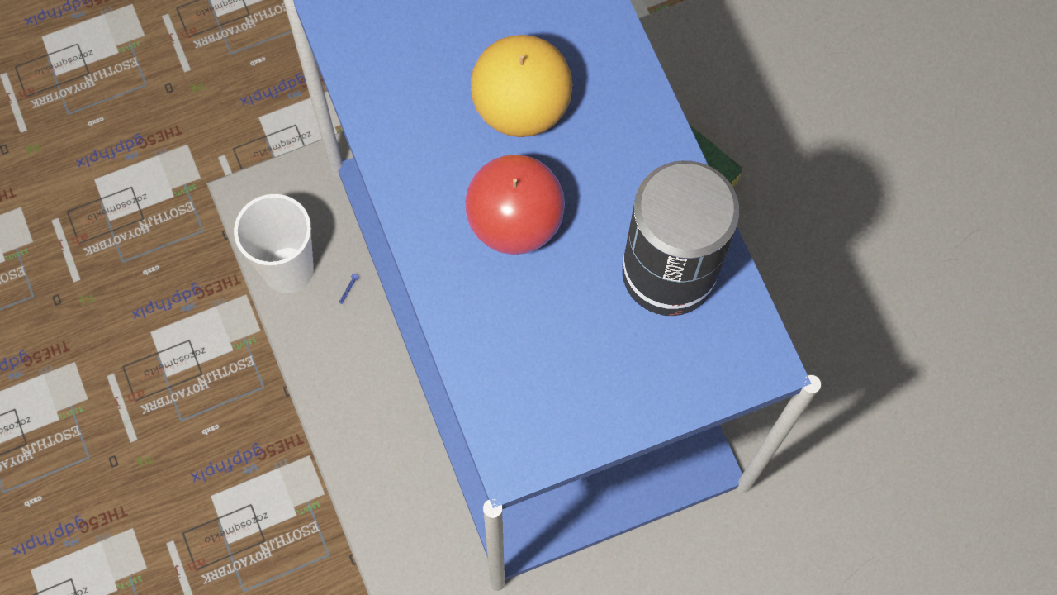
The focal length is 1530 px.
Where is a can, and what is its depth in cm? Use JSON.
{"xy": [679, 236], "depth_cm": 94.9}
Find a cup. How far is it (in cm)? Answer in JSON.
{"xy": [277, 240], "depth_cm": 140.3}
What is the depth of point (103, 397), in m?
2.20
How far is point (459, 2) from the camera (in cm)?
114.0
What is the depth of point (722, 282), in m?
1.07
